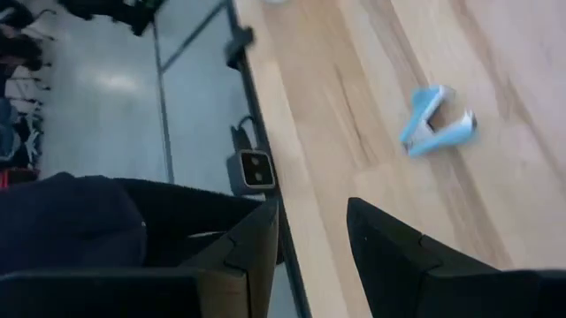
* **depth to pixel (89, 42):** 145 in
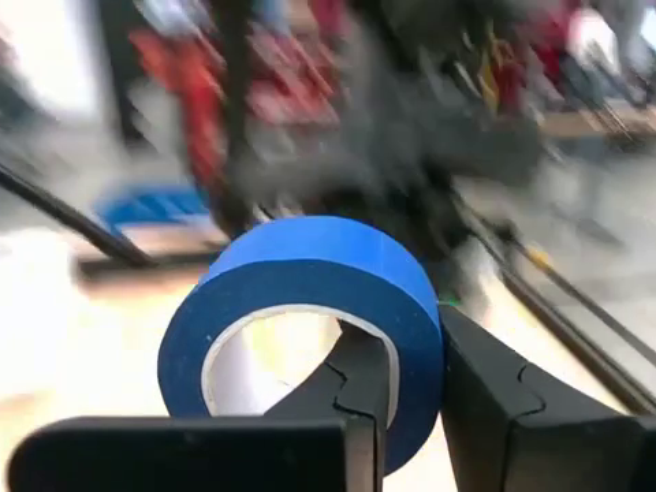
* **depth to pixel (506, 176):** 8 in
